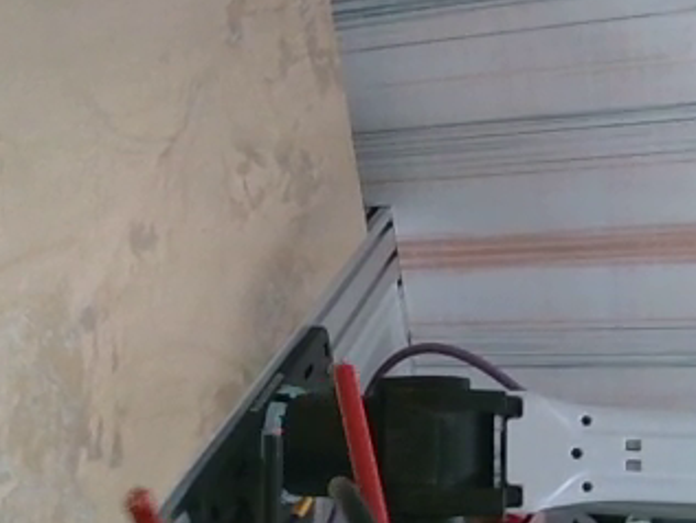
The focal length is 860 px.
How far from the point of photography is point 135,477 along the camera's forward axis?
0.399 metres

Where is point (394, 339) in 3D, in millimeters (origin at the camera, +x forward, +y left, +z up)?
(791, -43, -72)

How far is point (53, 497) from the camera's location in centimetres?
34.4

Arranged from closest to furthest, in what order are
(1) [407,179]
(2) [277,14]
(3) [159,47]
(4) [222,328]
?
(3) [159,47] < (4) [222,328] < (2) [277,14] < (1) [407,179]

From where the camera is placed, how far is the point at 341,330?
2.186 feet

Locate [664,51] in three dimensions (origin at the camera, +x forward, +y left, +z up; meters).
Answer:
(0.678, -0.251, 0.166)

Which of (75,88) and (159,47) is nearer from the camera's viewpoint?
(75,88)

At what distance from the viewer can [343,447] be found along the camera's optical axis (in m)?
0.487

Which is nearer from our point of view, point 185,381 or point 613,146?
point 185,381

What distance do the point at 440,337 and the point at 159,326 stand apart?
45.5 centimetres

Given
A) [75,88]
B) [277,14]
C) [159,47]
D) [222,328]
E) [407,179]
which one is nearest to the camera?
[75,88]

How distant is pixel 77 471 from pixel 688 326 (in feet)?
1.916

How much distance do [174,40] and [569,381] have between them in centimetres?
53.3

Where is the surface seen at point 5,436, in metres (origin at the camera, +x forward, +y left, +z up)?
(0.320, 0.129, -0.066)

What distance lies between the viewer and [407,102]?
75.2 cm

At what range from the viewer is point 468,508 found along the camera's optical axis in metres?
0.448

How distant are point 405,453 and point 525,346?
1.263ft

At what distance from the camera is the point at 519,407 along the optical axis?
0.461 m

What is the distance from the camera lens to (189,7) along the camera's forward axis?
1.518 feet

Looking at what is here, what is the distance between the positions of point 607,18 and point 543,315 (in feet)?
0.892

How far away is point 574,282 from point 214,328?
412 millimetres

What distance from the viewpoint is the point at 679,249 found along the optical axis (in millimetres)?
738

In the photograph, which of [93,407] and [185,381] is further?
[185,381]
